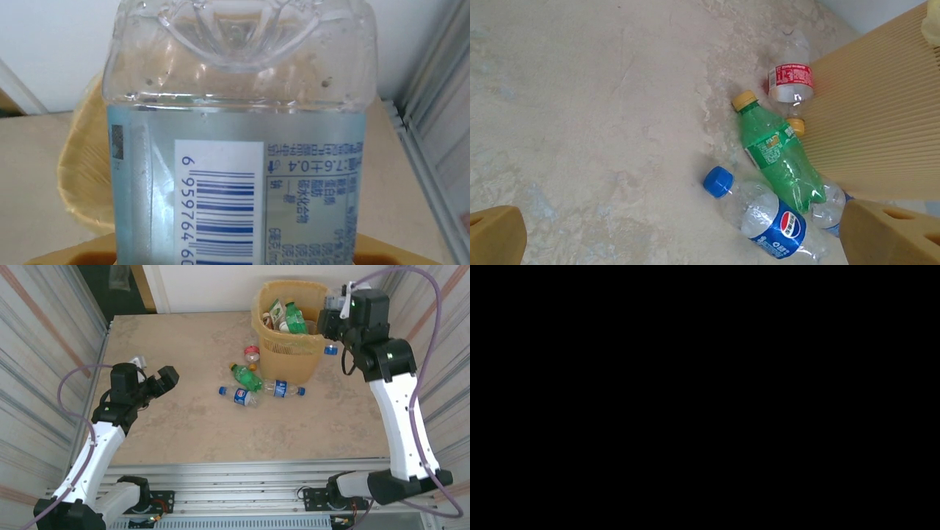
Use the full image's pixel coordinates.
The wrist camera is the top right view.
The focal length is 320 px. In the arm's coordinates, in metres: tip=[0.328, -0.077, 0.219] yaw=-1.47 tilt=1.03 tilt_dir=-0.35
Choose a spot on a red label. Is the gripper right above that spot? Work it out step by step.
Red label: at (790, 74)
Going straight down, the gripper lands at: (527, 232)
Offset right in the picture ~ 0.289 m
Offset up in the picture ~ 0.206 m
Picture right, in the arm's axes = (cos(yaw), sin(yaw)) = (cos(-1.47), sin(-1.47)) = (0.101, -0.995)
Picture up, in the arm's axes = (-sin(yaw), cos(yaw)) = (0.995, 0.101)
Move = offset right * picture right + offset up * picture up = 0.289 * (0.101, -0.995) + 0.206 * (0.995, 0.101) = (0.234, -0.267) m
New position = tip + move = (0.328, -0.077) + (0.234, -0.267) = (0.562, -0.344) m
Distance to move = sqrt(0.234**2 + (-0.267)**2) = 0.355 m
Lined up (within 0.02 m)? 0.355 >= 0.02, so no
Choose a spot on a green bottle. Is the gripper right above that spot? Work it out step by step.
Green bottle: at (777, 156)
Going straight down, the gripper lands at: (527, 232)
Offset right in the picture ~ 0.252 m
Offset up in the picture ~ 0.089 m
Picture right, in the arm's axes = (cos(yaw), sin(yaw)) = (cos(-1.47), sin(-1.47)) = (0.101, -0.995)
Picture up, in the arm's axes = (-sin(yaw), cos(yaw)) = (0.995, 0.101)
Move = offset right * picture right + offset up * picture up = 0.252 * (0.101, -0.995) + 0.089 * (0.995, 0.101) = (0.114, -0.242) m
New position = tip + move = (0.328, -0.077) + (0.114, -0.242) = (0.442, -0.319) m
Distance to move = sqrt(0.114**2 + (-0.242)**2) = 0.268 m
Lined up (within 0.02 m)? 0.268 >= 0.02, so no
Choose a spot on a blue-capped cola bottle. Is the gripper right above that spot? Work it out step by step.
Blue-capped cola bottle: at (765, 221)
Going straight down, the gripper lands at: (527, 232)
Offset right in the picture ~ 0.219 m
Offset up in the picture ~ 0.015 m
Picture right, in the arm's axes = (cos(yaw), sin(yaw)) = (cos(-1.47), sin(-1.47)) = (0.101, -0.995)
Picture up, in the arm's axes = (-sin(yaw), cos(yaw)) = (0.995, 0.101)
Move = offset right * picture right + offset up * picture up = 0.219 * (0.101, -0.995) + 0.015 * (0.995, 0.101) = (0.037, -0.216) m
New position = tip + move = (0.328, -0.077) + (0.037, -0.216) = (0.365, -0.293) m
Distance to move = sqrt(0.037**2 + (-0.216)**2) = 0.219 m
Lined up (within 0.02 m)? 0.219 >= 0.02, so no
